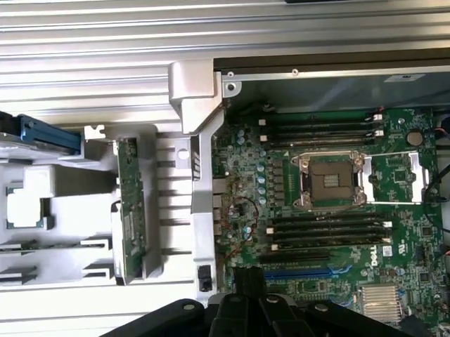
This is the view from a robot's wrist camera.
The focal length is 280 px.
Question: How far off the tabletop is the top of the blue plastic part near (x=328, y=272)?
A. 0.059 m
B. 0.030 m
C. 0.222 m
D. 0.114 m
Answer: B.

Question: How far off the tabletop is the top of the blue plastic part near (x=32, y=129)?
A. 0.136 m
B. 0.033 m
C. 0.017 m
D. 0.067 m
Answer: A.

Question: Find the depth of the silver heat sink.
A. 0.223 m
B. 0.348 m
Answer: B.

